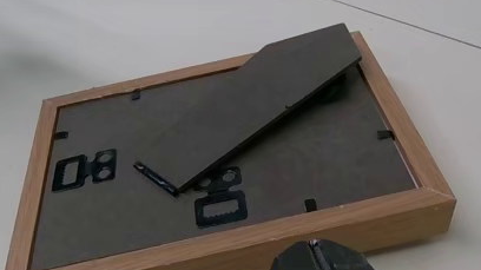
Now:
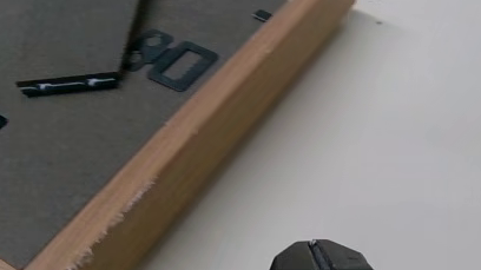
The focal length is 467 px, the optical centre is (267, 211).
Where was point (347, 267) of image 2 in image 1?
on the gripper
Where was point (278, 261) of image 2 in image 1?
on the gripper
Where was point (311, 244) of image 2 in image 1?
on the gripper
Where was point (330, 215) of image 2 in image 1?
out of view
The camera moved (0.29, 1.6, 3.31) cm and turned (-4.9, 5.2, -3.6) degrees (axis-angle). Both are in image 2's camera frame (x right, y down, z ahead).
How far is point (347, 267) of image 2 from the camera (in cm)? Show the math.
Same point in image 1: it moves with the camera, so can't triangulate
Depth ≈ 7.5 cm
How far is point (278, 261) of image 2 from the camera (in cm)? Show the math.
Same point in image 1: it moves with the camera, so can't triangulate
Depth ≈ 8.1 cm
